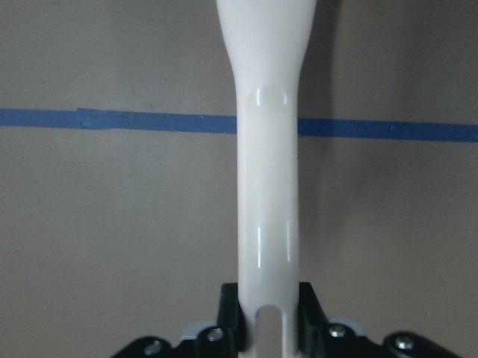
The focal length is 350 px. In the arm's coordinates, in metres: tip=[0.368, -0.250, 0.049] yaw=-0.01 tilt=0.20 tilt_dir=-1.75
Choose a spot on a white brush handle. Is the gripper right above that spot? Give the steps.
White brush handle: pixel (266, 33)
Where the gripper would land: (266, 306)
Offset right in the picture ≈ -0.001 m
Offset up in the picture ≈ 0.116 m
Picture right, in the arm's axes = (cos(yaw), sin(yaw)) = (cos(-0.01), sin(-0.01)) = (1.000, -0.010)
Picture up, in the arm's axes = (-sin(yaw), cos(yaw)) = (0.010, 1.000)
Move = offset right * picture right + offset up * picture up = -0.001 * (1.000, -0.010) + 0.116 * (0.010, 1.000) = (0.000, 0.116) m
Goal = tip + move = (0.368, -0.250) + (0.000, 0.116) = (0.368, -0.134) m
Length of the move = sqrt(0.000^2 + 0.116^2) = 0.116 m
Lined up (within 0.02 m)? 0.116 >= 0.02, so no
